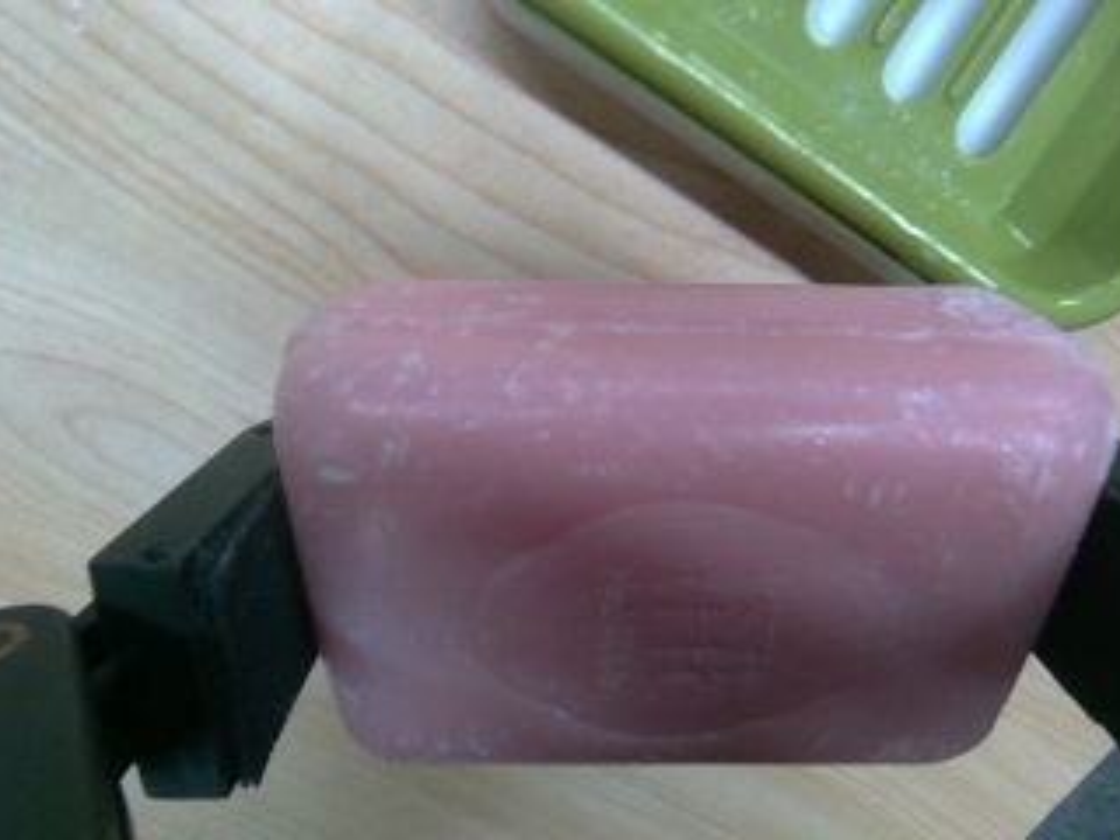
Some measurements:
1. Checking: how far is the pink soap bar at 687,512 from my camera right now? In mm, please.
approximately 63 millimeters
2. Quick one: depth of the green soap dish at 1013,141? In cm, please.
approximately 14.1 centimeters
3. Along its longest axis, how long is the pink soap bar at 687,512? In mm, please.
approximately 69 millimeters
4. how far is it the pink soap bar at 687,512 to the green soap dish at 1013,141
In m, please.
approximately 0.119 meters
